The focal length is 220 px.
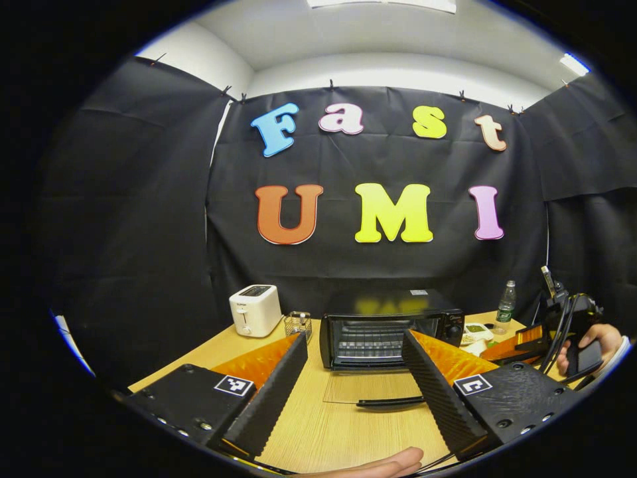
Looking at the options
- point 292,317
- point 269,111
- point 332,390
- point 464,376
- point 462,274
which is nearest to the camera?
point 464,376

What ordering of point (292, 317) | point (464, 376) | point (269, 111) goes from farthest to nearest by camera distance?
point (269, 111), point (292, 317), point (464, 376)

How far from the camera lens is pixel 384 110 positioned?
2.717 feet

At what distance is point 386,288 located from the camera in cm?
79.8

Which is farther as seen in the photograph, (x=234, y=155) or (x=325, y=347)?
(x=234, y=155)

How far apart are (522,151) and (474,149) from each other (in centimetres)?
31.6

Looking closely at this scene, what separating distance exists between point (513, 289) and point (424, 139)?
820 mm

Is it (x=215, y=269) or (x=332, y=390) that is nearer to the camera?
(x=332, y=390)

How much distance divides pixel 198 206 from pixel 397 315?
0.905 m

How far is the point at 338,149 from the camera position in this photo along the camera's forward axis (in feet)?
2.822

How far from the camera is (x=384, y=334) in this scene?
1.728ft

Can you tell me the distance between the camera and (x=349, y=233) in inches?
33.52

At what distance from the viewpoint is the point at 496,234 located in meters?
0.692

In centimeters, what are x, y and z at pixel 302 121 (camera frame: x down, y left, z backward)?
(-64.3, 10.3, -88.2)

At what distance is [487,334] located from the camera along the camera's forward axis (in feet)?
1.377

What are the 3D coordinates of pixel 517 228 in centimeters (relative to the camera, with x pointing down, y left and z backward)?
(-6.3, -90.8, -65.5)

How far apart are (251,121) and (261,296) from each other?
95.1 cm

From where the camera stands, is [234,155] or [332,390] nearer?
[332,390]

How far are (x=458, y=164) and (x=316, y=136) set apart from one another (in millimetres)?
670

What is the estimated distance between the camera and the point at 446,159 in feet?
2.551

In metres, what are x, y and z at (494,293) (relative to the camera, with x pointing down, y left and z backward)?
(0.286, -0.779, -0.684)

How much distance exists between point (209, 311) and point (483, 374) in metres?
1.052

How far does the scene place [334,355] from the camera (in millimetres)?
414
